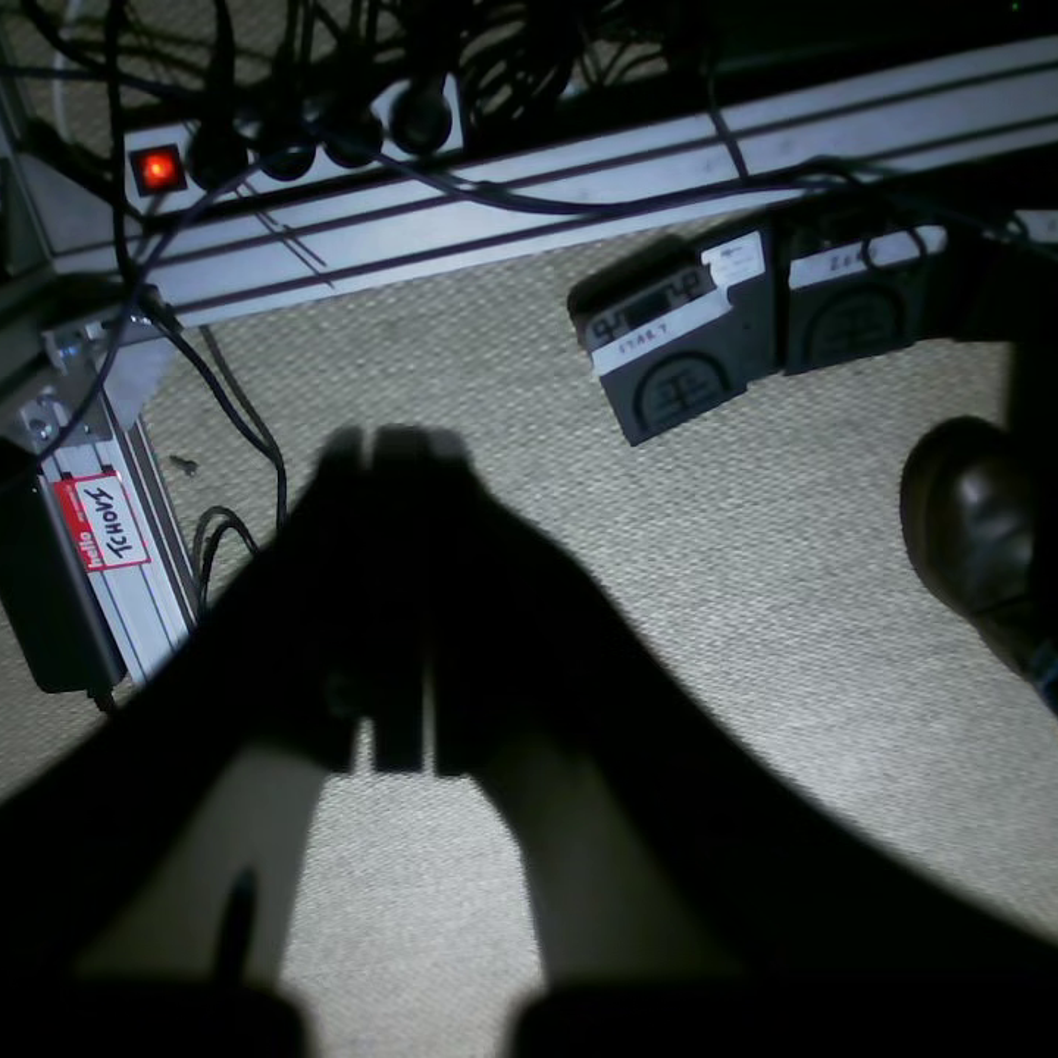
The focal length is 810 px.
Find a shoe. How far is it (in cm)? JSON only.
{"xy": [964, 475], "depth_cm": 61.9}
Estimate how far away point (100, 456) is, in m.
0.562
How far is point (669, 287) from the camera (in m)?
0.543
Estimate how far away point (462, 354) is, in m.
0.601
